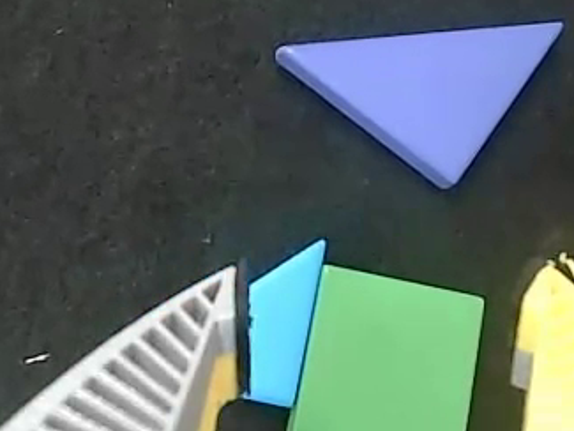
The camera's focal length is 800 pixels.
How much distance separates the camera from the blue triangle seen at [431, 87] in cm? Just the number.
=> 17.0
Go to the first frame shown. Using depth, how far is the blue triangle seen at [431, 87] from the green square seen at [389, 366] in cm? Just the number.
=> 5.9
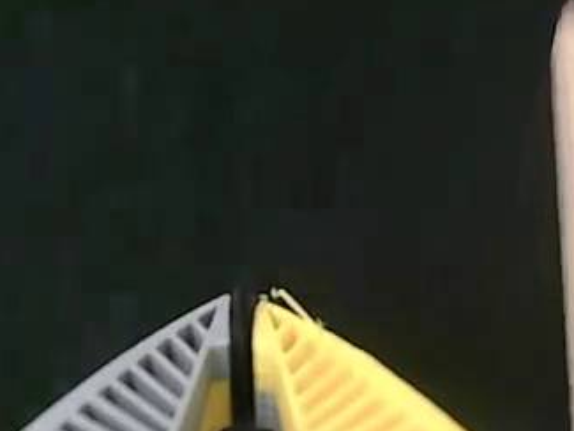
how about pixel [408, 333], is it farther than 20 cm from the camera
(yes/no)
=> No
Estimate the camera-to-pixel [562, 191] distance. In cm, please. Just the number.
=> 16.3
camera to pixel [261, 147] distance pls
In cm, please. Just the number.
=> 16.3
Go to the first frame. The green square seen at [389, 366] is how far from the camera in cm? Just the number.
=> 16.0
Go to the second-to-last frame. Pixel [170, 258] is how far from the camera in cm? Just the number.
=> 16.5
